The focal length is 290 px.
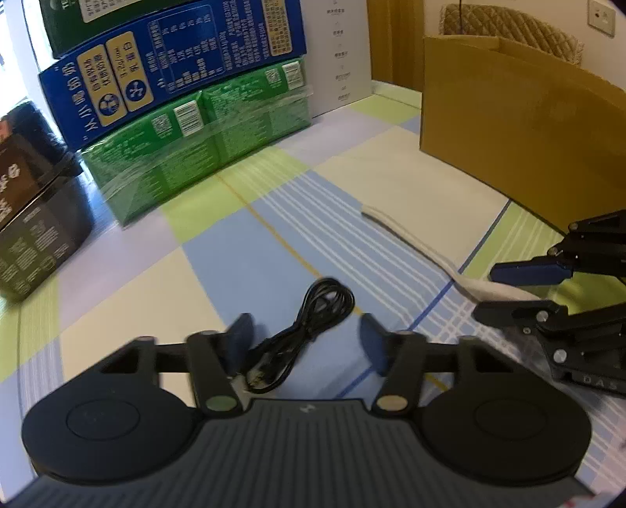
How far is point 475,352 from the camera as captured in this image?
3.22 inches

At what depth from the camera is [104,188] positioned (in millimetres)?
224

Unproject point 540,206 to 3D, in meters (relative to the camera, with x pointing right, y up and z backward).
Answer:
(0.209, 0.039, -0.200)

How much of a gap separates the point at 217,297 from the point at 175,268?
52 mm

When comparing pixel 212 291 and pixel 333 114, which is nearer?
pixel 212 291

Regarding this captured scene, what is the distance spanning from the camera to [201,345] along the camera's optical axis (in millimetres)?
91

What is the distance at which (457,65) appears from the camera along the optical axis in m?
0.192

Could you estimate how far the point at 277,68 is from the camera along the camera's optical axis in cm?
27.9

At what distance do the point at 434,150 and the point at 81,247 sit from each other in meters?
0.397

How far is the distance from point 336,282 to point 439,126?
0.640ft

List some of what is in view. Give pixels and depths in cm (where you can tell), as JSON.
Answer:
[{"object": "white box", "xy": [344, 59], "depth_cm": 34.6}, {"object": "coiled black cable", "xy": [309, 324]}, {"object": "open cardboard box", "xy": [527, 128], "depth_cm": 17.1}, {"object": "spoon", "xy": [411, 242], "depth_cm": 20.7}, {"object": "blue carton", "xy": [177, 74], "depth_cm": 21.9}, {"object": "black noodle box", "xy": [23, 218]}]

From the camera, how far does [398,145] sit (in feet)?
0.991

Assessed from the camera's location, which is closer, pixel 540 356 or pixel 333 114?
pixel 540 356

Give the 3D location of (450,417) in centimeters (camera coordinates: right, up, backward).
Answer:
(3.1, -3.7, -5.1)

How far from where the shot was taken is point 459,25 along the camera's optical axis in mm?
545

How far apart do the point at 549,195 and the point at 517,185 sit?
34 millimetres

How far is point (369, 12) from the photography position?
52.4cm

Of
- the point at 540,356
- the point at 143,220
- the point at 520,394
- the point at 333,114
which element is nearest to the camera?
the point at 520,394
